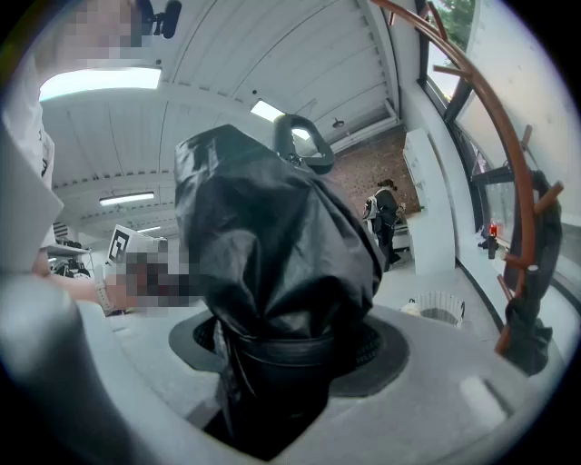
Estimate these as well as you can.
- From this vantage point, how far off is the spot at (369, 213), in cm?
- About 191.1cm
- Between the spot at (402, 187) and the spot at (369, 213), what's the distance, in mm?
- About 1158mm
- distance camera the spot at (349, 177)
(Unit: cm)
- About 285.0cm
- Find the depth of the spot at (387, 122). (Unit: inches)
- About 70.4in
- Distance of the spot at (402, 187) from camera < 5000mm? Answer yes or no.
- Yes
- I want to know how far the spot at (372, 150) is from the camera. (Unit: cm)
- About 236.5cm
